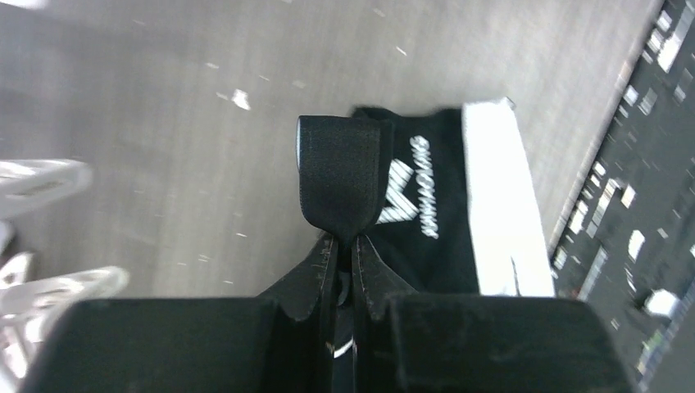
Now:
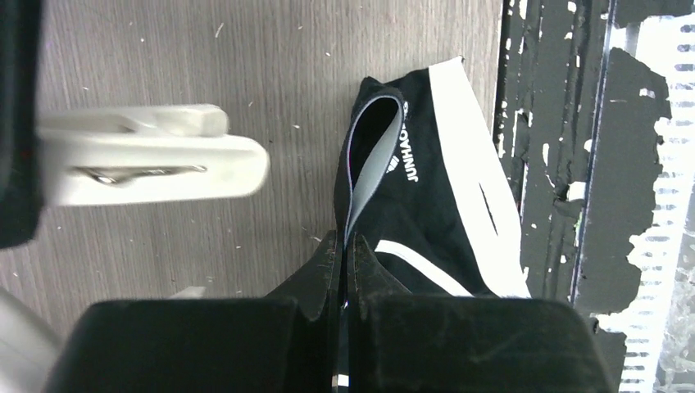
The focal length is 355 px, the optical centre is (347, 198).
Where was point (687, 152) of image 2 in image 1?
out of view
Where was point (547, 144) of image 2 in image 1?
[639, 233]
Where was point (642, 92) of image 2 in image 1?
out of view
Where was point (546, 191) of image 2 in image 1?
[619, 290]
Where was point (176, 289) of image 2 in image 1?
[168, 256]
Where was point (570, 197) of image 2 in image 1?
[650, 308]
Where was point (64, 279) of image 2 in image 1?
[67, 209]
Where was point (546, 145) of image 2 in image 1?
[638, 234]
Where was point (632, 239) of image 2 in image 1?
out of view
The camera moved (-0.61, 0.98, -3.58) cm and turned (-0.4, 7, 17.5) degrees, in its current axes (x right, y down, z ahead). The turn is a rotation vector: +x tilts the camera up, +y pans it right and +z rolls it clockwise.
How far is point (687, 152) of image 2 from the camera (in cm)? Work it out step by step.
Match in image 1: out of view, so can't triangulate
Depth by eye ≈ 22.3 cm
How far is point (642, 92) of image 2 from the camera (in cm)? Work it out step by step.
Match in image 1: out of view, so can't triangulate
Depth by eye ≈ 21.7 cm
